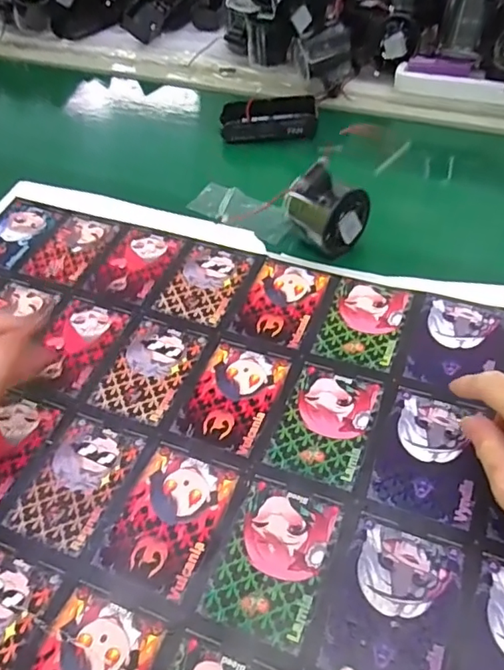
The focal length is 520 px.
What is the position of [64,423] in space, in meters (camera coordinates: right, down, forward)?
(-0.127, 0.060, 0.354)

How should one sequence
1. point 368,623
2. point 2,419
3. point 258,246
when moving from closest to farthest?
point 368,623, point 2,419, point 258,246

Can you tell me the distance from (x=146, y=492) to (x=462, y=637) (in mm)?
187

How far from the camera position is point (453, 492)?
0.296 m

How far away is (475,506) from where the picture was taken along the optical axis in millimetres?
289

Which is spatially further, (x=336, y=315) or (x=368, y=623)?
(x=336, y=315)

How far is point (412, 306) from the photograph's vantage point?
386 mm

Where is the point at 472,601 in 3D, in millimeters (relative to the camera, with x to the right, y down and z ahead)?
(112, 135, 257)

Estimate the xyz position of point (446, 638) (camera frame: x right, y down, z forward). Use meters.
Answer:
(0.095, 0.149, 0.248)

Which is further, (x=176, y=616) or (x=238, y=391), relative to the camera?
(x=238, y=391)

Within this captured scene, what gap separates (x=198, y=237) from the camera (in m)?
0.460

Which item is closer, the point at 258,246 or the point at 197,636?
the point at 197,636

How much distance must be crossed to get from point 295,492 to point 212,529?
52 millimetres

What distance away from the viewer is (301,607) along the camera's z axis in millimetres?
264

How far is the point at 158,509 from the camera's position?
1.005 ft

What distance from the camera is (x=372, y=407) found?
0.338m

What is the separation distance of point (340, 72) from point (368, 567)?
21.67 inches

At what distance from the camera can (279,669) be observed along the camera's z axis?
0.246 m

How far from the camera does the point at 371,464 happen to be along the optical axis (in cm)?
31.2

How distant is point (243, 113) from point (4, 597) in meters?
0.524

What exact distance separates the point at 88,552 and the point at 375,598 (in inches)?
6.33

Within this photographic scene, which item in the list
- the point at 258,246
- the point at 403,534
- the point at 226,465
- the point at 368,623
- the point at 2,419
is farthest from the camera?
the point at 258,246

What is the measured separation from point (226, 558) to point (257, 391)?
113mm
